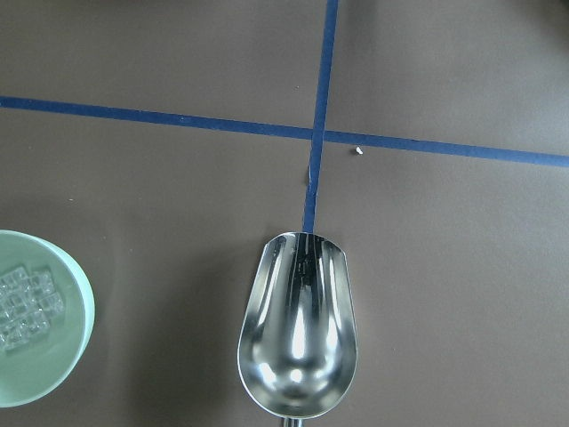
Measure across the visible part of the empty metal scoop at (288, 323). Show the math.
True size ≈ 9.9 cm
Edges: (246, 314), (356, 339)
Apparent size = √((356 − 246)² + (339 − 314)²) = 113 px
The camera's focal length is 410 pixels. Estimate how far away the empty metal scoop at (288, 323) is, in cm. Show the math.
Distance = focal length × true size / apparent size = 410 × 9.9 / 113 = 35.9 cm
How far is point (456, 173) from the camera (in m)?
0.38
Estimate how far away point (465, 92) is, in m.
0.38
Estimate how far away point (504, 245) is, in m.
0.38
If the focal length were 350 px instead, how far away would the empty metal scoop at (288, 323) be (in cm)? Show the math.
Distance = focal length × true size / apparent size = 350 × 9.9 / 113 = 30.7 cm
